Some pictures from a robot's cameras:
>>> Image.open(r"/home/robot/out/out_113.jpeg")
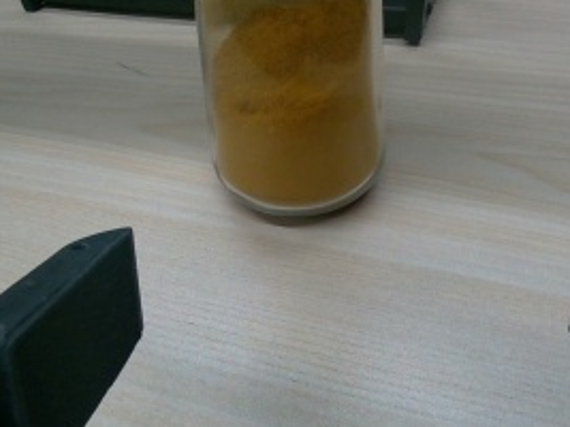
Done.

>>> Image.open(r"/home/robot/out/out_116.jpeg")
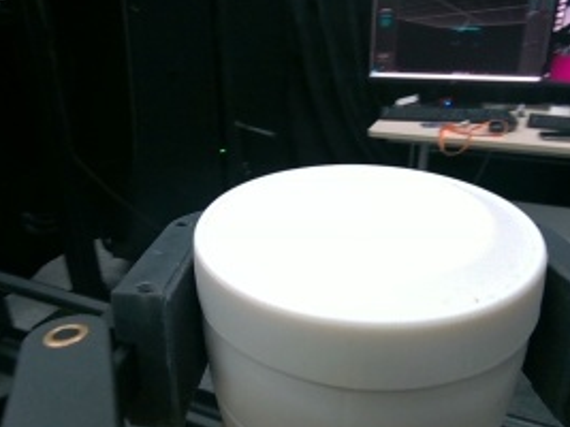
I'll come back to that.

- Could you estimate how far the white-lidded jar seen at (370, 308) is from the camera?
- 0.061m.
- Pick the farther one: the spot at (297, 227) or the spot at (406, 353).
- The spot at (297, 227).
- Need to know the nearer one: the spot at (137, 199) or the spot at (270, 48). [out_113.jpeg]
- The spot at (270, 48).
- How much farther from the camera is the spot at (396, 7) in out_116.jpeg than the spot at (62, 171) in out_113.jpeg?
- 1.407m.
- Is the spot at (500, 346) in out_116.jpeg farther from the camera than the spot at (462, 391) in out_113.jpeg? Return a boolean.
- False
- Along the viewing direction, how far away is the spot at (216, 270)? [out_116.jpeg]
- 0.070m.
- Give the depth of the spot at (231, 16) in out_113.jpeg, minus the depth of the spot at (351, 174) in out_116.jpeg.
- 0.081m.
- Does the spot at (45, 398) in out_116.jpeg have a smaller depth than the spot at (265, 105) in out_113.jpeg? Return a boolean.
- True
